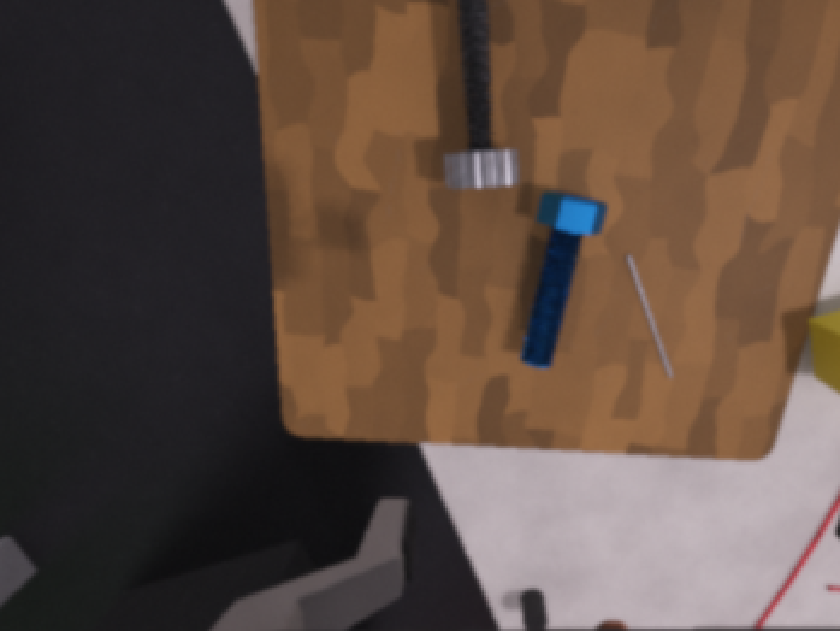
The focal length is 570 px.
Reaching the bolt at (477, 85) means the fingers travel 0.032 metres left, 0.102 metres up and 0.198 metres forward.
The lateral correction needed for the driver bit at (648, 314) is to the right.
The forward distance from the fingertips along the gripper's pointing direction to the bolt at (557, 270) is 0.197 metres.
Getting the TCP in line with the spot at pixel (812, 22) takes 0.135 metres right and 0.132 metres up.
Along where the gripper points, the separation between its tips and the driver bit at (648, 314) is 0.216 metres.
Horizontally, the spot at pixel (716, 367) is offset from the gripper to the right.
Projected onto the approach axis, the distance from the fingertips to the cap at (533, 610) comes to 0.197 metres.
